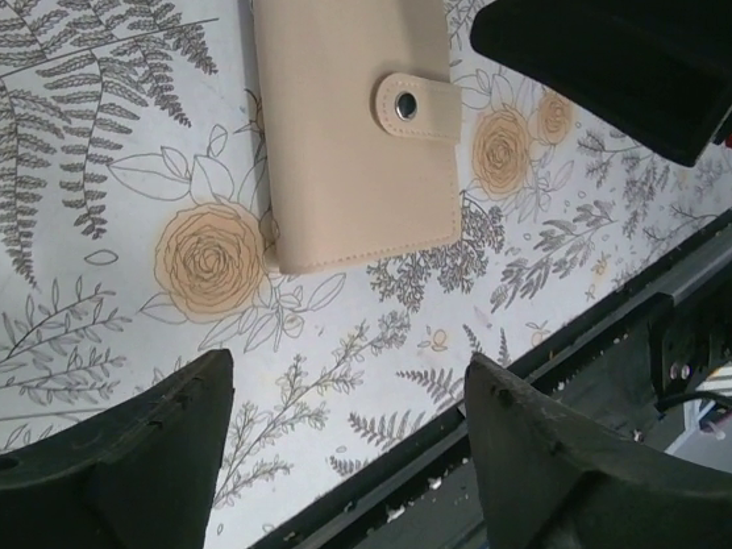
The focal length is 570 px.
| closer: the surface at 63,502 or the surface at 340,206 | the surface at 63,502 |
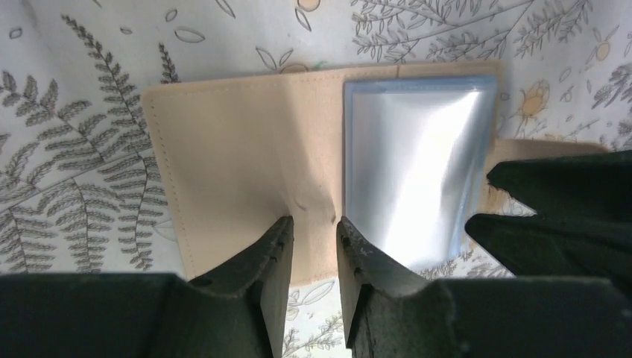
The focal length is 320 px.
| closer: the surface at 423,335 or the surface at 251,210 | the surface at 423,335 |
